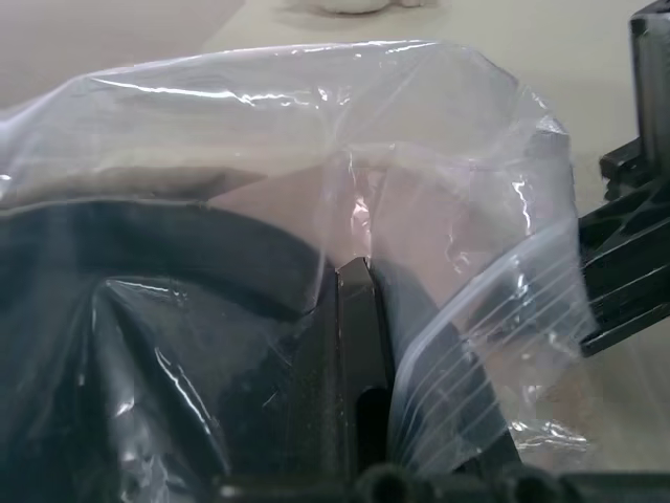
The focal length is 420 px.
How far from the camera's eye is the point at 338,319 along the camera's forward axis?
0.072m

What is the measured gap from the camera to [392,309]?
7.4 cm

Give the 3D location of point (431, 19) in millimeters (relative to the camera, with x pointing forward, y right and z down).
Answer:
(333, 79, -191)

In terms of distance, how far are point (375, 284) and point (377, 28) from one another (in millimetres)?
303

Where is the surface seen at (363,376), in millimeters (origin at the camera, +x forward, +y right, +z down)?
(62, 4, 19)

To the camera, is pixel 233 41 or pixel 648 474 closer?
pixel 648 474

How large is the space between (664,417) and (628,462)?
0.022 m

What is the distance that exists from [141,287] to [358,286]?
102mm

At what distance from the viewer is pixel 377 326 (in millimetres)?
70

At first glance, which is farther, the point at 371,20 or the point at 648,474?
the point at 371,20

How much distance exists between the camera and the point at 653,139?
11.2 cm

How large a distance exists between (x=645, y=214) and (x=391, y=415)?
0.089 meters

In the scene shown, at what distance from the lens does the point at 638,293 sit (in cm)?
10.2

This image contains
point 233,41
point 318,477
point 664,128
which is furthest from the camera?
point 233,41

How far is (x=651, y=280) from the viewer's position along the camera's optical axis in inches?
3.90

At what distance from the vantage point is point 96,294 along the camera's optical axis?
150mm

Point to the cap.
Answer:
(157,303)

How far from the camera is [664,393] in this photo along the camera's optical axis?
0.149 meters
